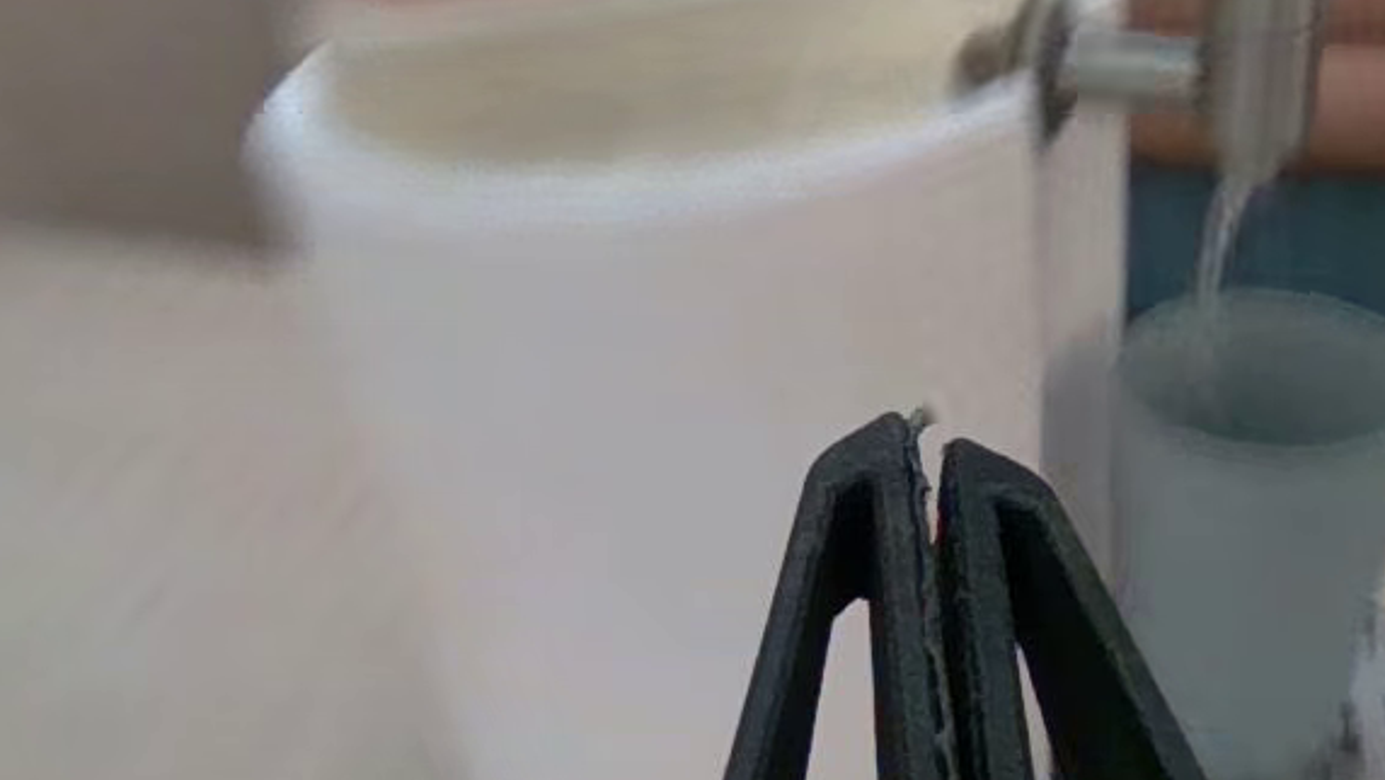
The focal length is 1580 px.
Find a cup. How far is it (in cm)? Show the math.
Position in the image: (1279, 396)
Opposite edges: (1117, 517), (1375, 595)
Apparent span = sqrt((1375 - 1117)^2 + (595 - 517)^2) = 270 px
Physical span ≈ 6.9 cm
Depth = focal length * physical span / apparent span = 1580 * 6.9 / 270 = 40.4 cm
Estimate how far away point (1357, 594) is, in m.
0.406
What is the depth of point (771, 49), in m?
0.337
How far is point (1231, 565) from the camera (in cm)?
39.4
